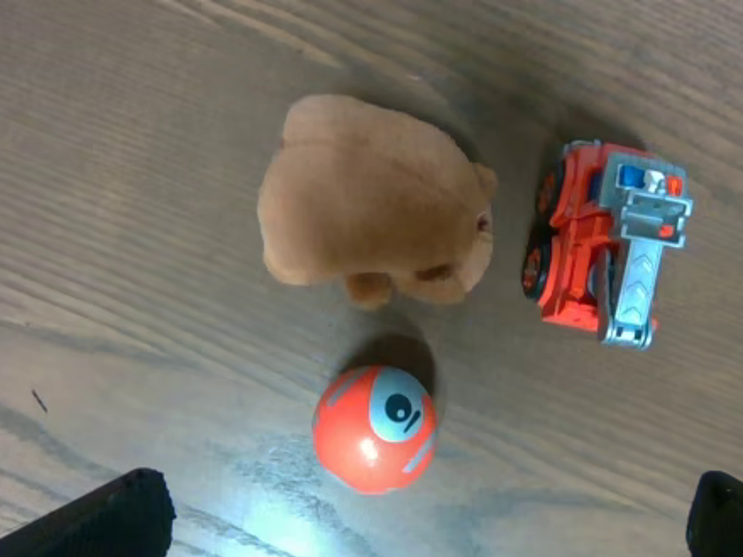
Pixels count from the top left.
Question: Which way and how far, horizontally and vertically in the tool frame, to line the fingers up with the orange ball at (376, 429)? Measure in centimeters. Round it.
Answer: Go 2 centimeters to the left and 8 centimeters down.

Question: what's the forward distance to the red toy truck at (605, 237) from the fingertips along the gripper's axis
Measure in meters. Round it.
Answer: That'd be 0.16 meters.

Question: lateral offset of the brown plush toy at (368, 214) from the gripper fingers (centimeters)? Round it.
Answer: Probably 2 centimeters to the left.

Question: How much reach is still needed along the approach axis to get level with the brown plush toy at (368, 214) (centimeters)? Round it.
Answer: Approx. 14 centimeters.

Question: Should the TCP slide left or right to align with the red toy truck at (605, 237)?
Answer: Confirmed: right.

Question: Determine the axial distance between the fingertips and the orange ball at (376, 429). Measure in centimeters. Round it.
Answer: 12 centimeters forward.

